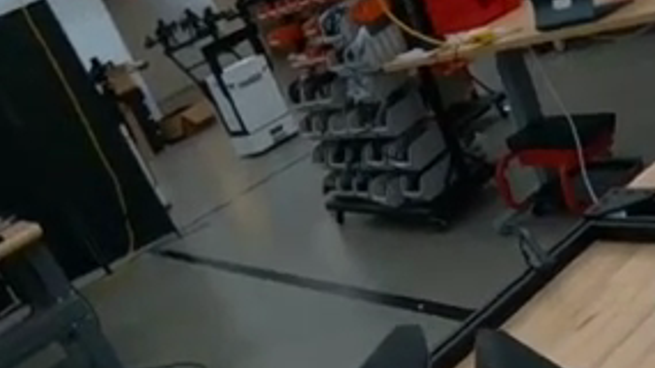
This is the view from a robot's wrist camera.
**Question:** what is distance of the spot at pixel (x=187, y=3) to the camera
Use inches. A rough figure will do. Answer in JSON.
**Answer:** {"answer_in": 214}

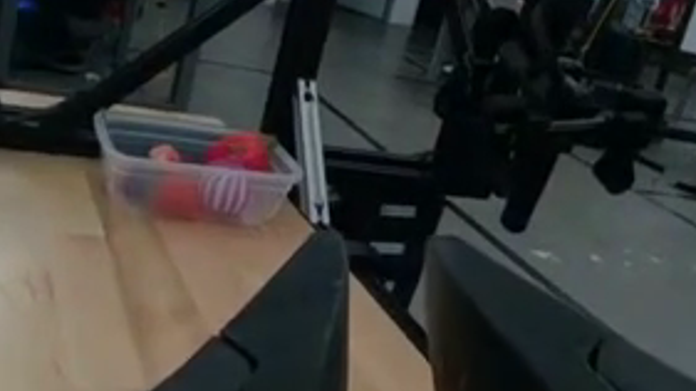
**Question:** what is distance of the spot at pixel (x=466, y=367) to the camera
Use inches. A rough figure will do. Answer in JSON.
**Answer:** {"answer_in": 3}

